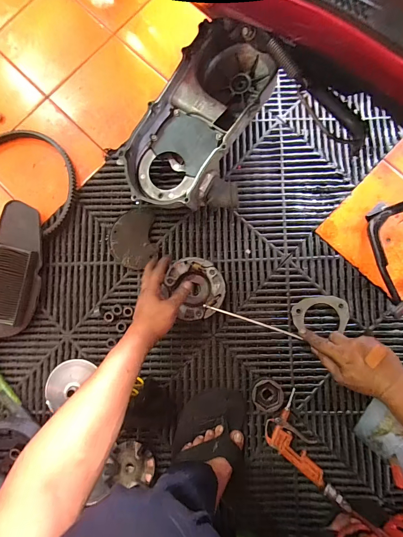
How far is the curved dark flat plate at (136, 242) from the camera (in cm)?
58.8
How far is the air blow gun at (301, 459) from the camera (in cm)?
51.7
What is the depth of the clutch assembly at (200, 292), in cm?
56.8
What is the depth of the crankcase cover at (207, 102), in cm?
57.1
